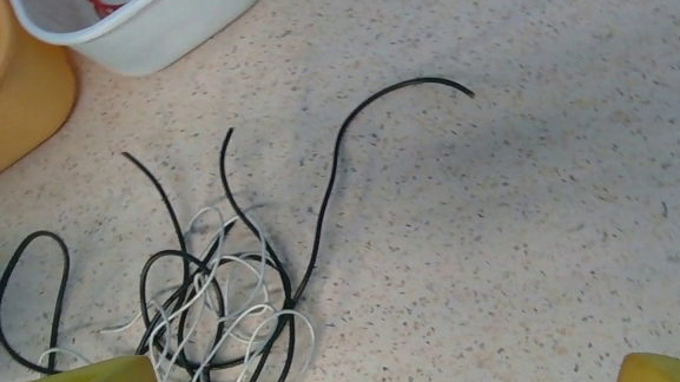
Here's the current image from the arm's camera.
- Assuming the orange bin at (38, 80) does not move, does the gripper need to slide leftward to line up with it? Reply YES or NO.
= YES.
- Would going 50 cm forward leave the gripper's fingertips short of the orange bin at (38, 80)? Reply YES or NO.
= NO.
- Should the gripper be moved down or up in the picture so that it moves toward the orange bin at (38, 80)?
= up
